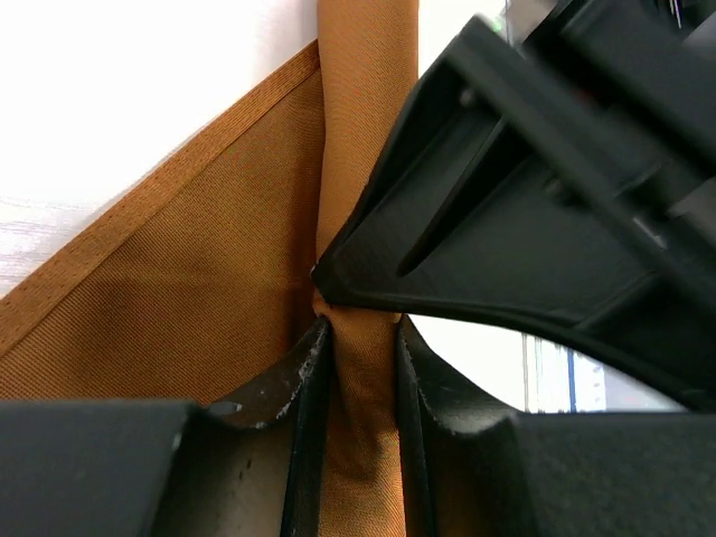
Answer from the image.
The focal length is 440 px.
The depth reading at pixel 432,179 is 4.4 in.
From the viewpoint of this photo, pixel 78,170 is 4.1 in away.
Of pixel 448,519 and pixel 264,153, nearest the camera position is pixel 448,519.
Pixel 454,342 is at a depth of 8.3 in.
